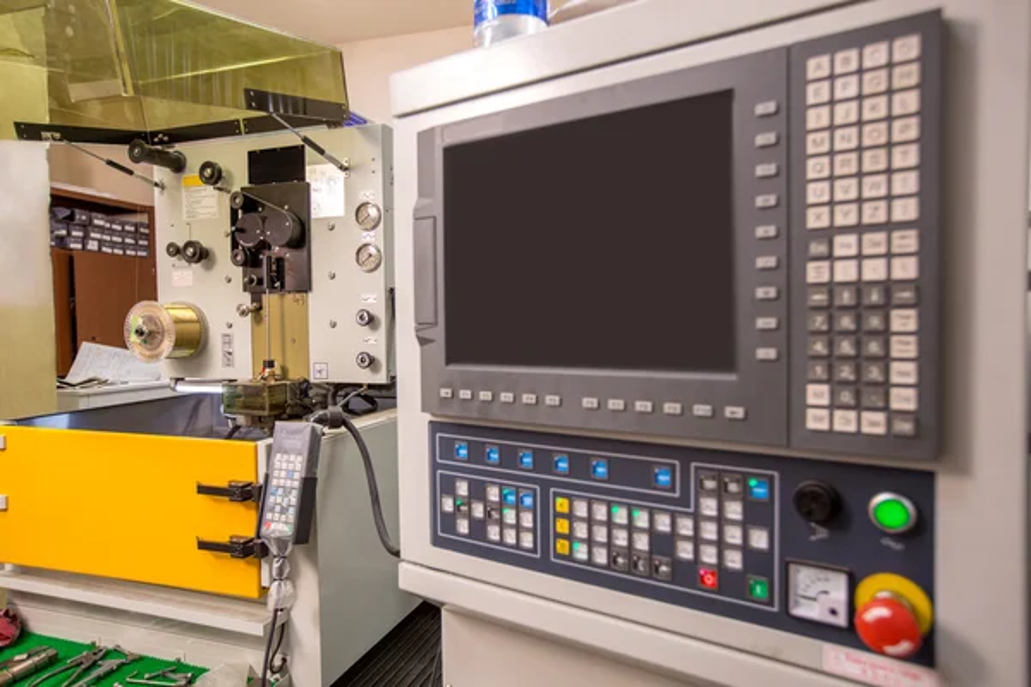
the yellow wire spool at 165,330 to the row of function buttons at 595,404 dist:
1032 millimetres
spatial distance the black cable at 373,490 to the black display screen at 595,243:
604 millimetres
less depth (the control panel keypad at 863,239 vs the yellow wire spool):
the control panel keypad
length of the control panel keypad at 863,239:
296 millimetres
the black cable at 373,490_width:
14 millimetres
